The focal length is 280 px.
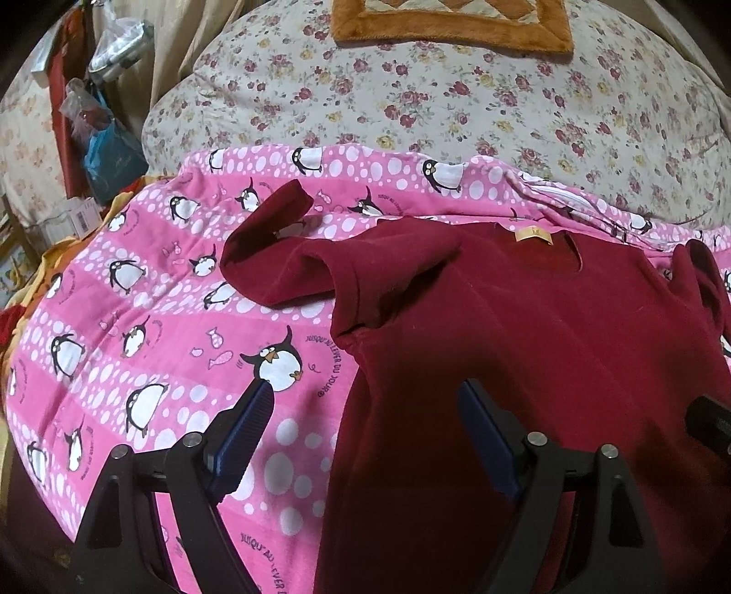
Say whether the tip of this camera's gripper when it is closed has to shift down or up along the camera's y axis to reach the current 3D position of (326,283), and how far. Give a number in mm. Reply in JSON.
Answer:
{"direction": "up", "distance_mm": 50}

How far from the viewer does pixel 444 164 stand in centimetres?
29.1

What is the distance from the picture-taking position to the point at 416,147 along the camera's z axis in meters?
0.328

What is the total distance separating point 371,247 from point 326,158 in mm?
257

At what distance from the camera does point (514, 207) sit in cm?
30.0

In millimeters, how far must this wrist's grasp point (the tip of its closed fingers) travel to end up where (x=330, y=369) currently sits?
46

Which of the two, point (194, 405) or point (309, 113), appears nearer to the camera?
point (194, 405)

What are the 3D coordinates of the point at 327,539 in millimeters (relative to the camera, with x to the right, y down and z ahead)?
(-16, 99, 89)

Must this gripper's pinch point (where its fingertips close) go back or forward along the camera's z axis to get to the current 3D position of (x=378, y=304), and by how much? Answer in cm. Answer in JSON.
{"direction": "forward", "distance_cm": 2.3}

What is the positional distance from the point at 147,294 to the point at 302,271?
258 millimetres

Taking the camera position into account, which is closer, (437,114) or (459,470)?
(459,470)

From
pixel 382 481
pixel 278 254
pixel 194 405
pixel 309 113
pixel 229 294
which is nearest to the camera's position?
pixel 382 481

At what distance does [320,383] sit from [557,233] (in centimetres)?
31.6

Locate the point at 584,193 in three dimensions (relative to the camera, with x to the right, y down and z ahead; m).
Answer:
(0.279, -0.144, 0.256)

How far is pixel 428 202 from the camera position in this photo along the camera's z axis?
32.3 centimetres

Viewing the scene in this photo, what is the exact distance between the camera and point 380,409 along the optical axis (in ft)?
0.425

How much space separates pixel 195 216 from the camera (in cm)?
34.5

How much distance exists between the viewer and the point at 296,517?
10.3 cm

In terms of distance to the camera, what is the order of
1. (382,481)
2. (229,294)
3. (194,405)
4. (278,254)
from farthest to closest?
(278,254)
(229,294)
(194,405)
(382,481)

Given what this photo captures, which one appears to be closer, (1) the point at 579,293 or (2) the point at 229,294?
(1) the point at 579,293

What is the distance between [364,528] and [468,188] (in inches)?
13.42

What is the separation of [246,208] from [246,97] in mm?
243

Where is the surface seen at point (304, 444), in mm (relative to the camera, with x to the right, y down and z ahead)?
(-32, 72, 132)

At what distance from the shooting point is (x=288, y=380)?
0.166 metres

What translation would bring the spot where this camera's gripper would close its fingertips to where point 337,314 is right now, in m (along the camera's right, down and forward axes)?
(-0.014, -0.031, 0.016)

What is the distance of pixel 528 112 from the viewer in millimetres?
286

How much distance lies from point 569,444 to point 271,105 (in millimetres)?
580
